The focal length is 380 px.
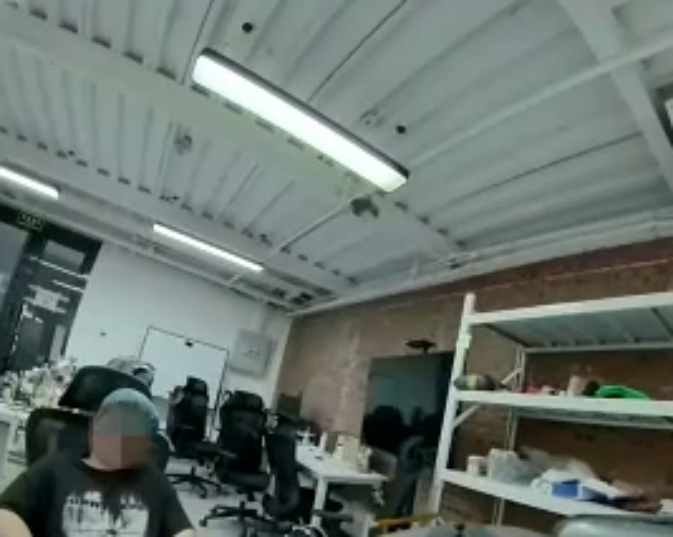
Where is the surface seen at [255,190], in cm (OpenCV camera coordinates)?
(-72.3, -69.6, 354.4)

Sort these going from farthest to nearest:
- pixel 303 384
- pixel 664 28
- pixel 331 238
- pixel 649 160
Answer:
1. pixel 303 384
2. pixel 331 238
3. pixel 649 160
4. pixel 664 28

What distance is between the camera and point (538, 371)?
6.630 feet

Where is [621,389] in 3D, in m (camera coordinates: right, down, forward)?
(1.124, 0.462, 1.172)

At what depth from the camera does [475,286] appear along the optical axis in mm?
2900

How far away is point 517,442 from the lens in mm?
1935

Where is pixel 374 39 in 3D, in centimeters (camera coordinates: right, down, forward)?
(12.8, -111.1, 177.1)

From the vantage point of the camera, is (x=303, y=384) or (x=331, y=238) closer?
(x=331, y=238)

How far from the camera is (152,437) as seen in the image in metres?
1.228

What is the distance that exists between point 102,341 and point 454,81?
15.056 ft

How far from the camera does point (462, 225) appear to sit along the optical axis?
3054mm

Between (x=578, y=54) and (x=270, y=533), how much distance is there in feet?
12.901

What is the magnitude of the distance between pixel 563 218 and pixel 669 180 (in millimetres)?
994

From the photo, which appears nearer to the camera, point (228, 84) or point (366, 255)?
point (228, 84)

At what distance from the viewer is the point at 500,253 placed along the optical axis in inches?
104.47

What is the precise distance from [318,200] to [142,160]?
166.3 centimetres

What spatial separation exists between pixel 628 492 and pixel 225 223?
4332 mm

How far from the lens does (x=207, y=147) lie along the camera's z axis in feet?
10.092

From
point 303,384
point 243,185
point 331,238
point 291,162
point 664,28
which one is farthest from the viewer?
point 303,384

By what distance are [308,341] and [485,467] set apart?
395.2cm

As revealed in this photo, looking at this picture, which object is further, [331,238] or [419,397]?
[331,238]

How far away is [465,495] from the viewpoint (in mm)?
2084

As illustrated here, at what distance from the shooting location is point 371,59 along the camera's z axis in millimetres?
1885
